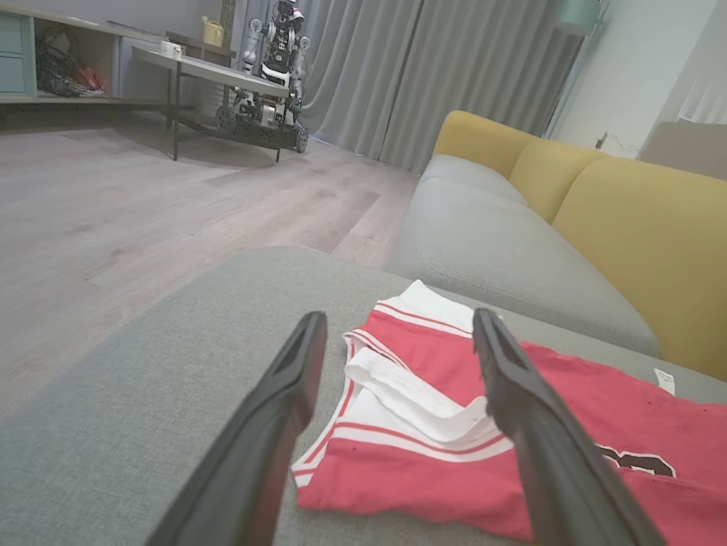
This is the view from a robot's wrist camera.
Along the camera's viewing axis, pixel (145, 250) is 45.6 inches out.
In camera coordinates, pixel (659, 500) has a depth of 10.5 inches.
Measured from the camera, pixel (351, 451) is 9.7 inches away.
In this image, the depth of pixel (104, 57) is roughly 76.7 inches.
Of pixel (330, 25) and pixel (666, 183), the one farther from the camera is pixel (330, 25).
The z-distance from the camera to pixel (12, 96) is 62.3 inches.
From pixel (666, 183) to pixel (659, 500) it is 39.3 inches.
